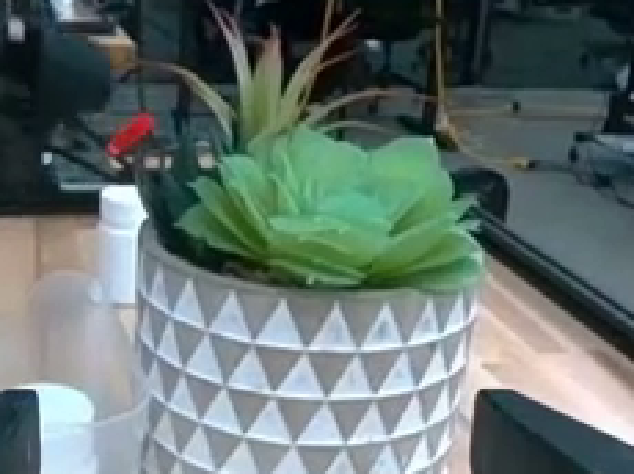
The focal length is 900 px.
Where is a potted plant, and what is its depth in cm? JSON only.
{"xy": [312, 271], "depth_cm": 28.9}
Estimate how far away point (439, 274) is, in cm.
30.1
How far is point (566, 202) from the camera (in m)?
3.883
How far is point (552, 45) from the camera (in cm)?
445.3
